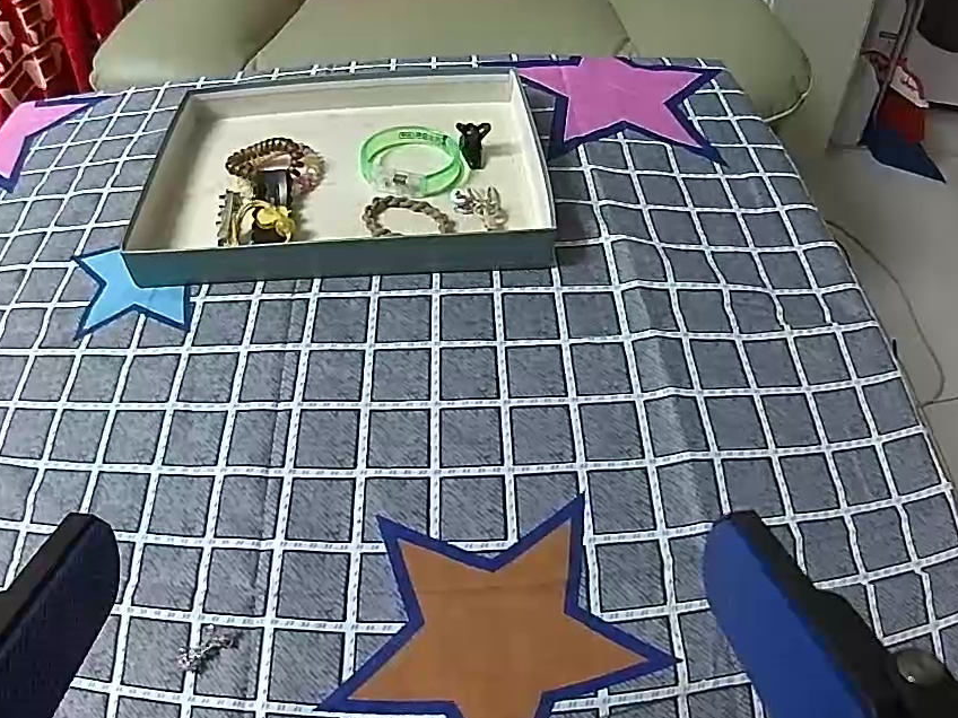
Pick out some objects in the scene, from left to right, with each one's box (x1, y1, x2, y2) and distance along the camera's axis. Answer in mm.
- shallow rectangular tray: [123, 69, 555, 286]; 493 mm
- brown beaded bracelet: [224, 137, 324, 196]; 529 mm
- green bracelet: [359, 126, 468, 199]; 513 mm
- small silver jewelry: [454, 187, 508, 233]; 499 mm

